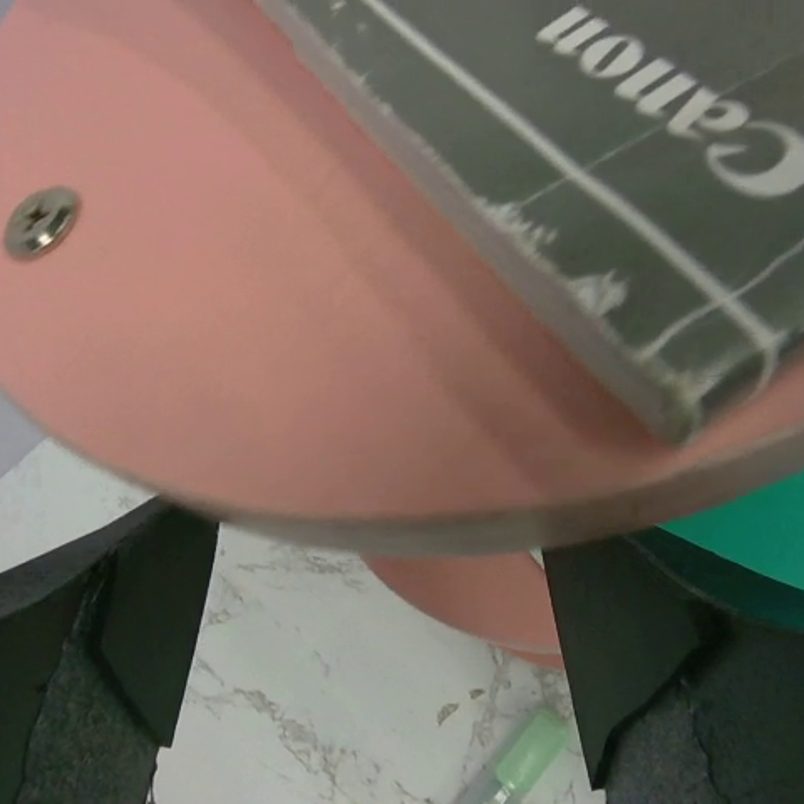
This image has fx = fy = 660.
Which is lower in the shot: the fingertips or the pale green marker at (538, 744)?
The pale green marker at (538, 744)

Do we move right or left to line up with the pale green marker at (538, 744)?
Right!

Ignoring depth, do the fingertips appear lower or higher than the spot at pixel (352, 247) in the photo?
Lower

